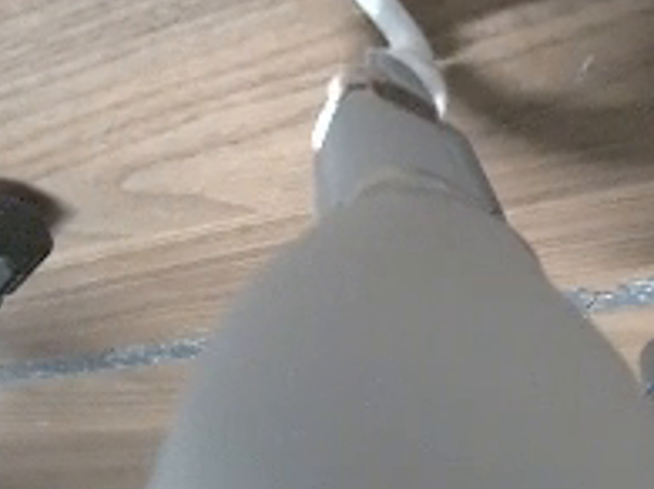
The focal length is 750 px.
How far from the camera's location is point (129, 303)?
33.8cm

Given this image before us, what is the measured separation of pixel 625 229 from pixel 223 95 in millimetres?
113

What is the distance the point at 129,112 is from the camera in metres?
0.223

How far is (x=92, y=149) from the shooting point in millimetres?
244

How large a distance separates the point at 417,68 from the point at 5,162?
0.144 meters

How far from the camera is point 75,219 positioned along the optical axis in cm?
28.4

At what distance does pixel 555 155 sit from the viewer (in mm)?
191

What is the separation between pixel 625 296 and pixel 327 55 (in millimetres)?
128

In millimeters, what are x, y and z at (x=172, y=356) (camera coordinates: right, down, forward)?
(-67, 50, 388)

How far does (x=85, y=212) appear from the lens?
0.911 ft

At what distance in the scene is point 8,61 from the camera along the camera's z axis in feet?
0.716

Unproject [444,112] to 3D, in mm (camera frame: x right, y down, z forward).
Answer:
(30, -30, 187)

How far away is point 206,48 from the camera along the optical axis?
194 millimetres

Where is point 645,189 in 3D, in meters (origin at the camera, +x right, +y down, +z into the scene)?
(0.086, -0.015, 0.191)

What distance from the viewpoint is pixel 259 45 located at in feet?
0.615
